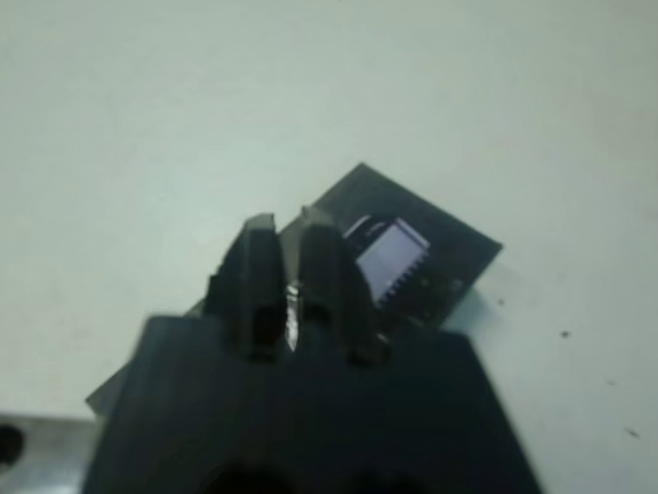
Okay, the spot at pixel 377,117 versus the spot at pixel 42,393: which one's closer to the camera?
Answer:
the spot at pixel 42,393
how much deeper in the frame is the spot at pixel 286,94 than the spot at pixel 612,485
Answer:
about 7.2 cm
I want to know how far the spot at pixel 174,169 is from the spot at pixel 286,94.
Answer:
about 6.3 cm
